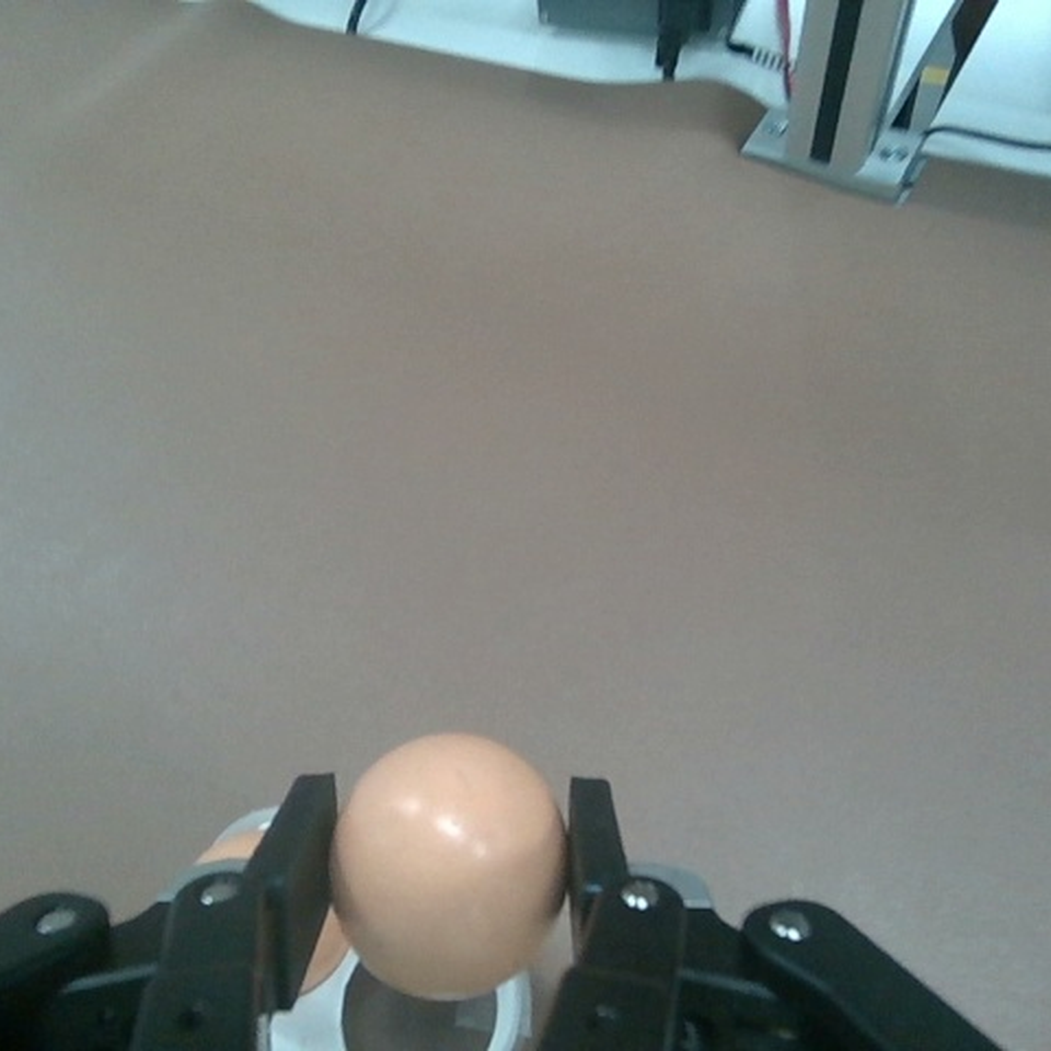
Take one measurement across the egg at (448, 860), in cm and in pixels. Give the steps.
Actual span ≈ 4.2 cm
Endpoints: (448, 734), (448, 997)
Apparent span = 997 - 734 = 263 px
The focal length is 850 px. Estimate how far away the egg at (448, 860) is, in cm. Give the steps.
Depth = focal length · actual span / apparent span = 850 · 4.2 / 263 = 13.6 cm
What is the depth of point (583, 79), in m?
0.505
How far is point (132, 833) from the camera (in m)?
0.288
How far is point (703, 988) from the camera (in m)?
0.105
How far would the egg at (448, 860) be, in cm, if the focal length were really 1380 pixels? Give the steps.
Depth = focal length · actual span / apparent span = 1380 · 4.2 / 263 = 22.0 cm
